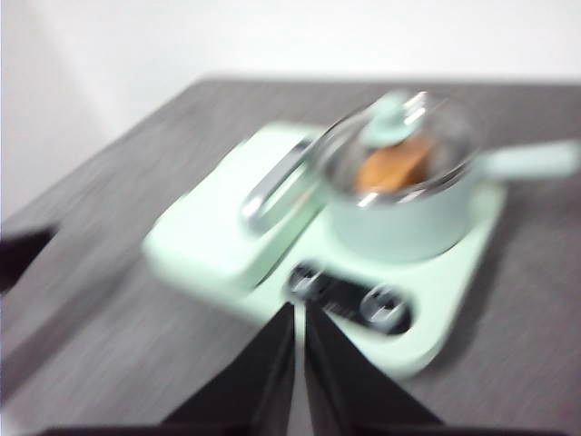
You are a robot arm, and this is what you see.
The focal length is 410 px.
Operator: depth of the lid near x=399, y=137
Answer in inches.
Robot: around 14.6in
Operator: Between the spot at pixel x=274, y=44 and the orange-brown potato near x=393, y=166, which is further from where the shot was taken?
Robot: the spot at pixel x=274, y=44
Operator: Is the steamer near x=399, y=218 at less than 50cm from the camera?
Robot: yes
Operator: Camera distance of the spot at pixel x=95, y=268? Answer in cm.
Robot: around 61.3cm
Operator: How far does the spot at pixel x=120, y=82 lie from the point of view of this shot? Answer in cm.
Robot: around 136.3cm
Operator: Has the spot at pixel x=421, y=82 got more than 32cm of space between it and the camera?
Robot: yes
